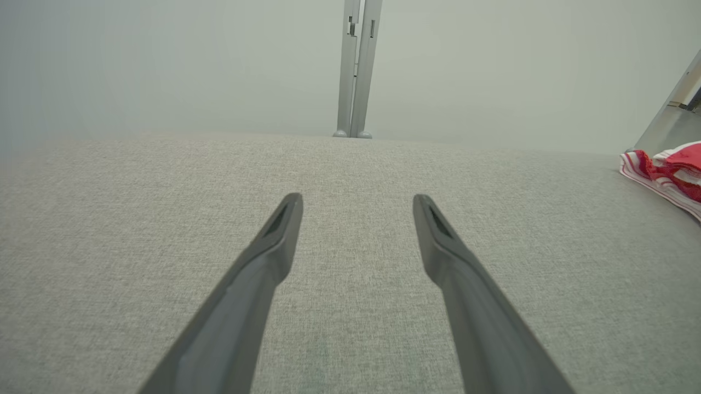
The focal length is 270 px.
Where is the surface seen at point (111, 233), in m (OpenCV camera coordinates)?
(-0.184, 0.035, 0.199)

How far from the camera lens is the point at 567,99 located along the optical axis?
0.72m

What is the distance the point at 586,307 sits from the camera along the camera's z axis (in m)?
0.18

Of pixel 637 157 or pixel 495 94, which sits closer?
pixel 637 157

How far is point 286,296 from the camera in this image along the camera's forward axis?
0.17m

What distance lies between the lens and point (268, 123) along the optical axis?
68.2 centimetres

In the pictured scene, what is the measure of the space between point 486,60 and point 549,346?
2.192ft

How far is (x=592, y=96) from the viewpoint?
72.6cm

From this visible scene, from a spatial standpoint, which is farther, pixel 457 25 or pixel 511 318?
pixel 457 25

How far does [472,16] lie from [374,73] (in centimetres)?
24.7

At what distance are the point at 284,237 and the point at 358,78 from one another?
2.049 ft

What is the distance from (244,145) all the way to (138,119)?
495 millimetres

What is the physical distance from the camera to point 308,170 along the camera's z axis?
292 millimetres

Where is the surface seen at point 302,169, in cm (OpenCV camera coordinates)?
(-5.2, -2.0, 29.3)

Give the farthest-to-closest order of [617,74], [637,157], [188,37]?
[617,74] > [188,37] > [637,157]

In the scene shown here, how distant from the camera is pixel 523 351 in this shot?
0.177ft

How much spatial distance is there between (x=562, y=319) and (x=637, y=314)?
67 millimetres

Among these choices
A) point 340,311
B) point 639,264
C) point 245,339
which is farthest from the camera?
point 639,264

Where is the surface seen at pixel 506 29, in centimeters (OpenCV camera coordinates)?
(36.3, -36.9, 60.6)

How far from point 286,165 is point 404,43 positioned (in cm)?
47.5

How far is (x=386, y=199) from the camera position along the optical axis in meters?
0.26

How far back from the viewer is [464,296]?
7.0 cm

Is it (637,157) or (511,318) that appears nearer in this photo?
(511,318)
